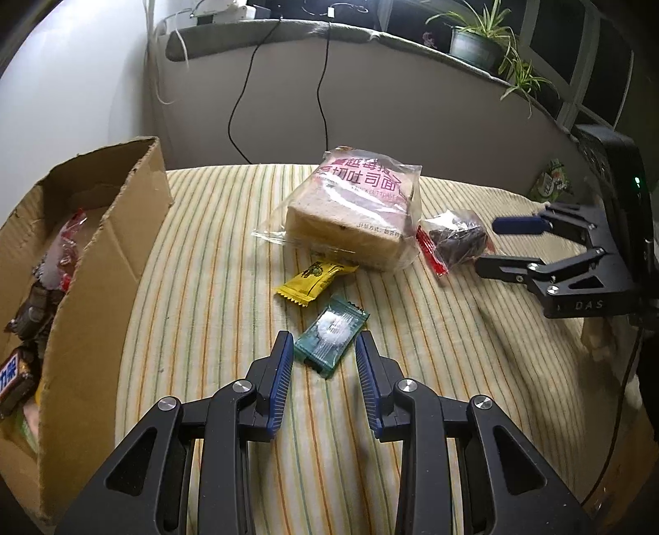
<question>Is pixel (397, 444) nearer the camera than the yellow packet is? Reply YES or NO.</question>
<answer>YES.</answer>
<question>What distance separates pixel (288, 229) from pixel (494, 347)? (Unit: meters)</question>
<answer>0.169</answer>
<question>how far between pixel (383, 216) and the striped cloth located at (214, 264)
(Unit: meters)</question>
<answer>0.116</answer>
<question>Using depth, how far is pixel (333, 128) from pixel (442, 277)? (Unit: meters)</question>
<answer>0.457</answer>
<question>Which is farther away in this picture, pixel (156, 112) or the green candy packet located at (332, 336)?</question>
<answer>pixel (156, 112)</answer>
